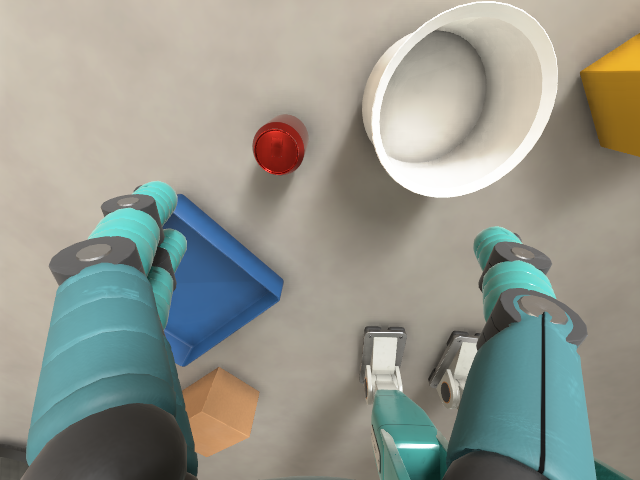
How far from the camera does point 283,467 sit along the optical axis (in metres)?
1.06

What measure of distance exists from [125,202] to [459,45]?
1.514 feet

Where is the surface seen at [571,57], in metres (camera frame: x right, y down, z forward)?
(0.349, -0.253, 0.390)

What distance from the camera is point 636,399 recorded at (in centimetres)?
77.6

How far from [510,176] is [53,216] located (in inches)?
33.27

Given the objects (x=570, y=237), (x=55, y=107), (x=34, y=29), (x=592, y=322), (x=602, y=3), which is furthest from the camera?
(x=592, y=322)

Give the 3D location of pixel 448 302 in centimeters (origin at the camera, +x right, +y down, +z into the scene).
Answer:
(28.4, 13.8, 62.2)

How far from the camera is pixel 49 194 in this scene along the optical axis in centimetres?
52.2

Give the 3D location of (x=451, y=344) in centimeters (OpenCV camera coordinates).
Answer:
(30.7, 24.4, 65.6)

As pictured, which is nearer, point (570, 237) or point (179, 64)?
point (179, 64)

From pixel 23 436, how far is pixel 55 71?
1.30m

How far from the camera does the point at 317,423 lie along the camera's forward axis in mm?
895

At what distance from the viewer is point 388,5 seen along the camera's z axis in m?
0.37

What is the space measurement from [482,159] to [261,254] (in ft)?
1.36

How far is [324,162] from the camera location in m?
0.47

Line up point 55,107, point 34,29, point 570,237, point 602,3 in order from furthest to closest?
point 570,237 > point 55,107 > point 34,29 > point 602,3

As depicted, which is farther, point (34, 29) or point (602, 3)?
point (34, 29)

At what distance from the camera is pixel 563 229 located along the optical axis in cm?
52.3

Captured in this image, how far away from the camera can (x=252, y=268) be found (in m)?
0.54

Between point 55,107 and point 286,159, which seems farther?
point 55,107

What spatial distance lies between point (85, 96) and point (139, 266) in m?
0.53

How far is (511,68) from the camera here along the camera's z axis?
1.096 feet

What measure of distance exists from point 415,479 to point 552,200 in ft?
1.66
